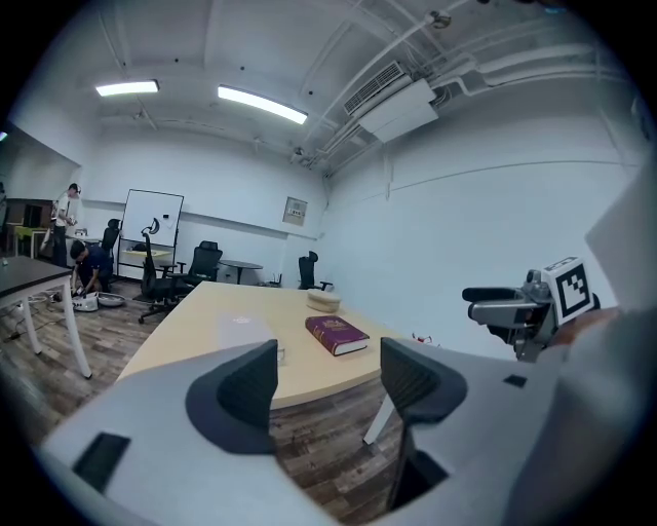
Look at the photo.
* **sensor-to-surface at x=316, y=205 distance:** 3.3 meters
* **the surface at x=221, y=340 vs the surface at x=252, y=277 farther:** the surface at x=252, y=277
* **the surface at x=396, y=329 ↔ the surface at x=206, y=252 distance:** 3.1 meters
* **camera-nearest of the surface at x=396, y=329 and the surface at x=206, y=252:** the surface at x=396, y=329
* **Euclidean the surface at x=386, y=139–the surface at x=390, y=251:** 1.6 meters
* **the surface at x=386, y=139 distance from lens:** 1.7 meters
